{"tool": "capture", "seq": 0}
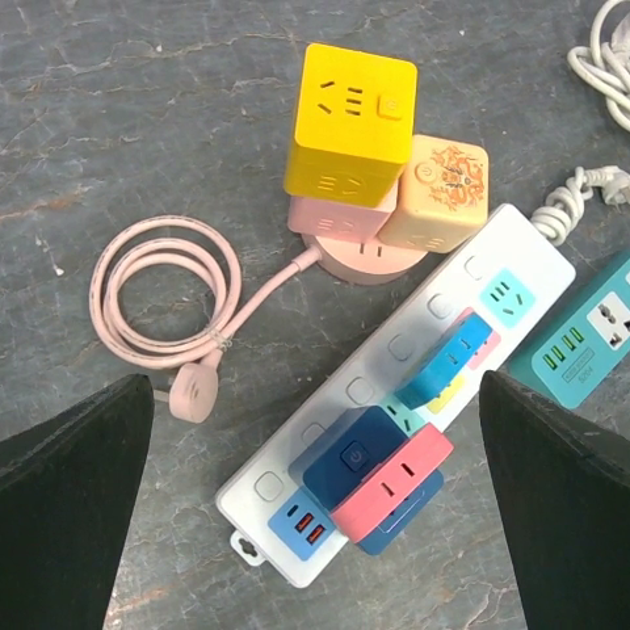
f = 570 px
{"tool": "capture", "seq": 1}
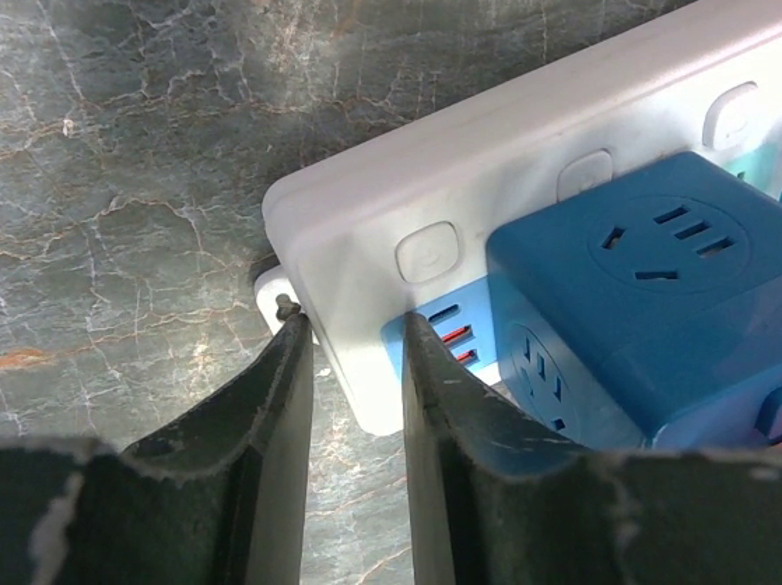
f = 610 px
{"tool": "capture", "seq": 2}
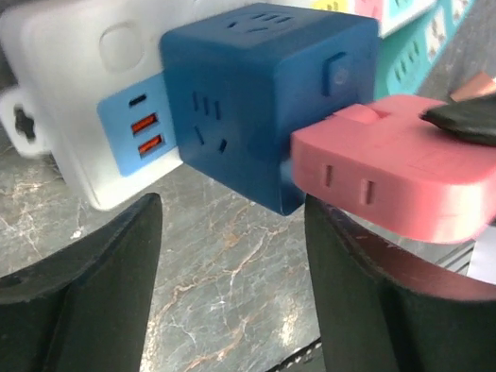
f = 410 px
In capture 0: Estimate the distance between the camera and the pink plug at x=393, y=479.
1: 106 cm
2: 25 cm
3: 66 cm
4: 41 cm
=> 2
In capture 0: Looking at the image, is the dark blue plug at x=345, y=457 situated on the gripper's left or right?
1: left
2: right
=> 2
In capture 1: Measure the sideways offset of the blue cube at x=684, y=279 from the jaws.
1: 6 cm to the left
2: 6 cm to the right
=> 2
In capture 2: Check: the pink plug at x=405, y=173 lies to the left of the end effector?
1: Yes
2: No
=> 2
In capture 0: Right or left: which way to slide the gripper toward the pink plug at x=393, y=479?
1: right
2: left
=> 1
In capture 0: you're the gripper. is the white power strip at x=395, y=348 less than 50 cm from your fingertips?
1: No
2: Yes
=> 2
